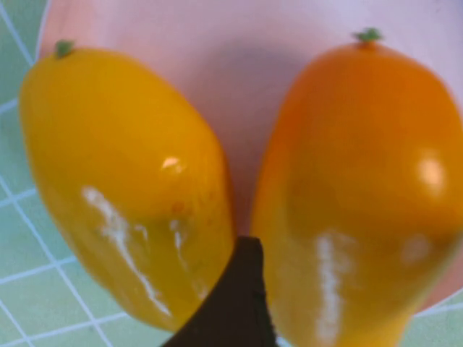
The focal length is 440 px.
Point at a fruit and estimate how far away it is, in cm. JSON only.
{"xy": [127, 162], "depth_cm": 12.8}
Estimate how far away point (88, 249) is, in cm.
14.7
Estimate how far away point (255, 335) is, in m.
0.067
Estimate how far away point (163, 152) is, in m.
0.129
